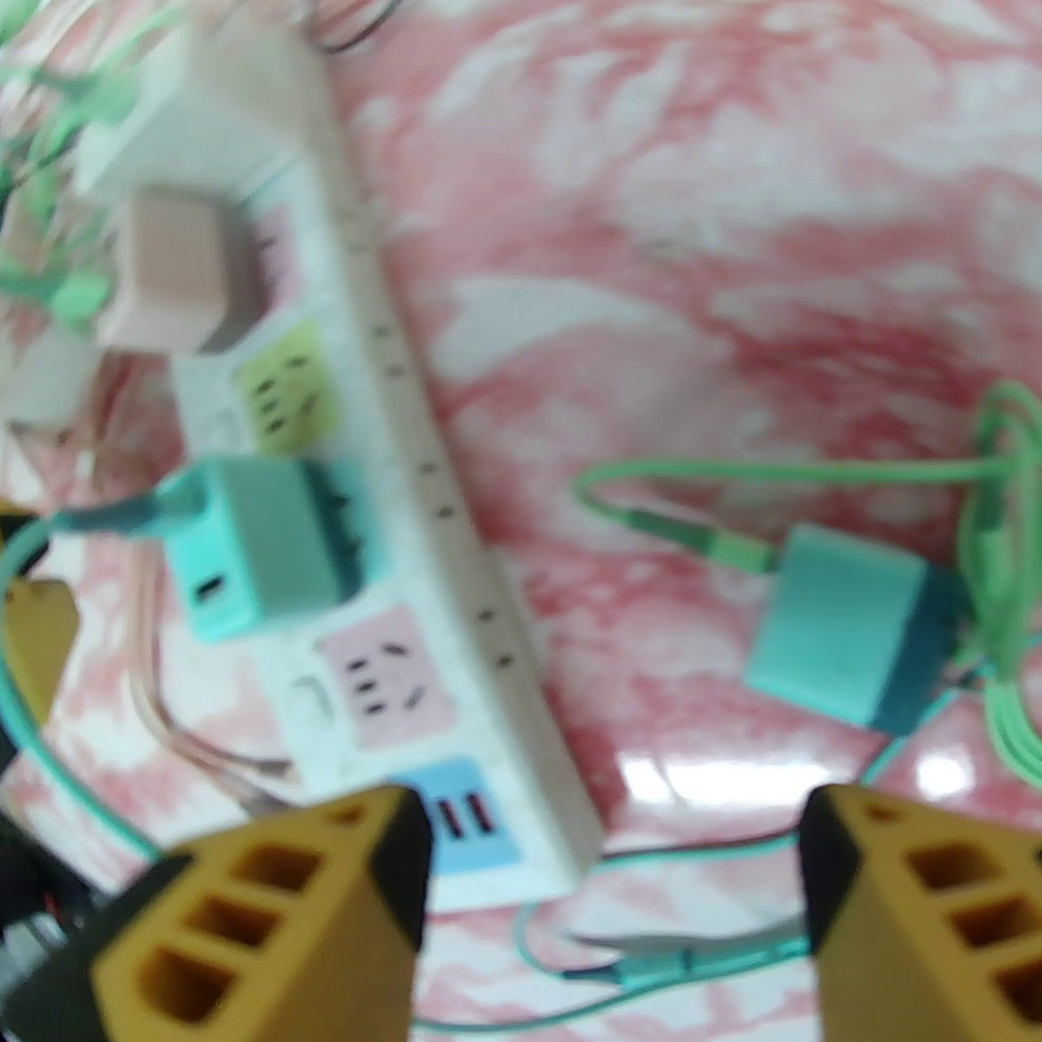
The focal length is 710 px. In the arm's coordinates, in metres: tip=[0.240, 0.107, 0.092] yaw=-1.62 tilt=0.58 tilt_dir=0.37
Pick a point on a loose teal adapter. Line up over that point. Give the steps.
Loose teal adapter: pixel (845, 636)
Spot straight below the gripper: (718, 686)
Offset right in the picture ≈ 0.032 m
Offset up in the picture ≈ 0.018 m
Picture right, in the arm's axes = (cos(yaw), sin(yaw)) = (cos(-1.62), sin(-1.62)) = (-0.049, -0.999)
Picture up, in the arm's axes = (-sin(yaw), cos(yaw)) = (0.999, -0.049)
Move = offset right × picture right + offset up × picture up = 0.032 × (-0.049, -0.999) + 0.018 × (0.999, -0.049) = (0.016, -0.033) m
Target = tip + move = (0.240, 0.107) + (0.016, -0.033) = (0.256, 0.074) m
Distance to move = √(0.016² + (-0.033)²) = 0.037 m
Lined up already (within 0.02 m)? 0.037 ≥ 0.02, so no
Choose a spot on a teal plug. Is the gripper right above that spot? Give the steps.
Teal plug: pixel (263, 548)
Spot straight below the gripper: (718, 686)
Offset right in the picture ≈ -0.091 m
Offset up in the picture ≈ 0.039 m
Picture right, in the arm's axes = (cos(yaw), sin(yaw)) = (cos(-1.62), sin(-1.62)) = (-0.049, -0.999)
Picture up, in the arm's axes = (-sin(yaw), cos(yaw)) = (0.999, -0.049)
Move = offset right × picture right + offset up × picture up = -0.091 × (-0.049, -0.999) + 0.039 × (0.999, -0.049) = (0.043, 0.089) m
Target = tip + move = (0.240, 0.107) + (0.043, 0.089) = (0.283, 0.196) m
Distance to move = √(0.043² + 0.089²) = 0.099 m
Lined up (within 0.02 m)? 0.099 ≥ 0.02, so no
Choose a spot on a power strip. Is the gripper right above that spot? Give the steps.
Power strip: pixel (405, 415)
Spot straight below the gripper: (718, 686)
Offset right in the picture ≈ -0.079 m
Offset up in the picture ≈ 0.073 m
Picture right, in the arm's axes = (cos(yaw), sin(yaw)) = (cos(-1.62), sin(-1.62)) = (-0.049, -0.999)
Picture up, in the arm's axes = (-sin(yaw), cos(yaw)) = (0.999, -0.049)
Move = offset right × picture right + offset up × picture up = -0.079 × (-0.049, -0.999) + 0.073 × (0.999, -0.049) = (0.077, 0.075) m
Target = tip + move = (0.240, 0.107) + (0.077, 0.075) = (0.317, 0.182) m
Distance to move = √(0.077² + 0.075²) = 0.107 m
Lined up (within 0.02 m)? 0.107 ≥ 0.02, so no
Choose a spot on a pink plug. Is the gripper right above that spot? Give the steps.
Pink plug: pixel (178, 270)
Spot straight below the gripper: (718, 686)
Offset right in the picture ≈ -0.129 m
Offset up in the picture ≈ 0.111 m
Picture right, in the arm's axes = (cos(yaw), sin(yaw)) = (cos(-1.62), sin(-1.62)) = (-0.049, -0.999)
Picture up, in the arm's axes = (-sin(yaw), cos(yaw)) = (0.999, -0.049)
Move = offset right × picture right + offset up × picture up = -0.129 × (-0.049, -0.999) + 0.111 × (0.999, -0.049) = (0.117, 0.123) m
Target = tip + move = (0.240, 0.107) + (0.117, 0.123) = (0.357, 0.230) m
Distance to move = √(0.117² + 0.123²) = 0.170 m
Lined up (within 0.02 m)? 0.170 ≥ 0.02, so no
